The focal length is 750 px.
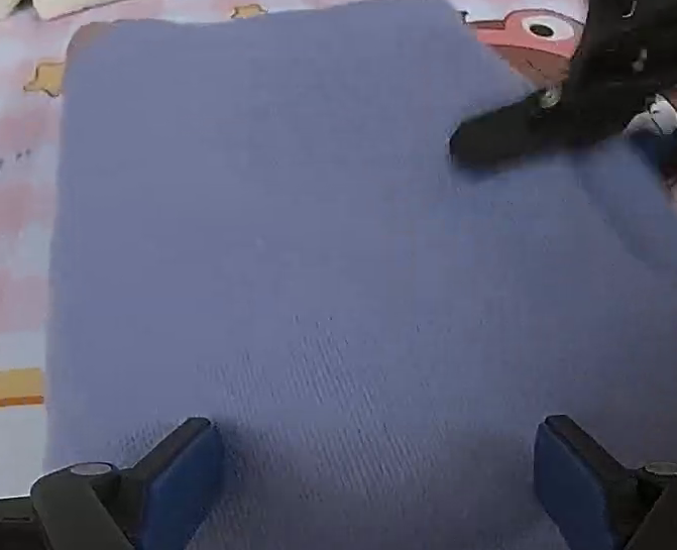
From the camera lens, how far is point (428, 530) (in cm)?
13.7

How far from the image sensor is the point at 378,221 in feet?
0.599

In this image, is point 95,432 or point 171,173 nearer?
point 95,432

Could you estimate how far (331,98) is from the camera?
0.712ft

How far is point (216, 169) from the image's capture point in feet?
0.631

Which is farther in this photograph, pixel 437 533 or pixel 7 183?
pixel 7 183

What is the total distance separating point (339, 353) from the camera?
15.7 centimetres

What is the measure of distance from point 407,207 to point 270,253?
0.037 metres

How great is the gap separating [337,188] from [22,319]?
130 millimetres

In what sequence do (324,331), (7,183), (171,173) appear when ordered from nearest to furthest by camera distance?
(324,331)
(171,173)
(7,183)

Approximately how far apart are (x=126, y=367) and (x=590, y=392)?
0.099 meters

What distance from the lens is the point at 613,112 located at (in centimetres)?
18.3

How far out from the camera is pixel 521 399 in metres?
0.153

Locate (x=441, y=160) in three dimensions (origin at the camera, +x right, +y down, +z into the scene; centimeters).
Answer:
(2.8, -3.1, 20.0)

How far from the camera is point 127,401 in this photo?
147 mm

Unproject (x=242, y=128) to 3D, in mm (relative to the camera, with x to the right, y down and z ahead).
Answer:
(-27, -40, 205)

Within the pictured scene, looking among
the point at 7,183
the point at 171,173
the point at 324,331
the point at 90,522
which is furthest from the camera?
the point at 7,183

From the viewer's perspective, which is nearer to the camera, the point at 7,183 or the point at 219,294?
the point at 219,294

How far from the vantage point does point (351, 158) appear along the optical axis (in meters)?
0.197

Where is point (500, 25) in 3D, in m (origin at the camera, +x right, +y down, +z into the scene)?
(0.088, -0.136, 0.389)

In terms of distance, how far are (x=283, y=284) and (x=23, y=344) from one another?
0.399 ft

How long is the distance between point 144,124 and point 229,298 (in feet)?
0.238

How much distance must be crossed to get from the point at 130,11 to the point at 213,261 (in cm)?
28.1
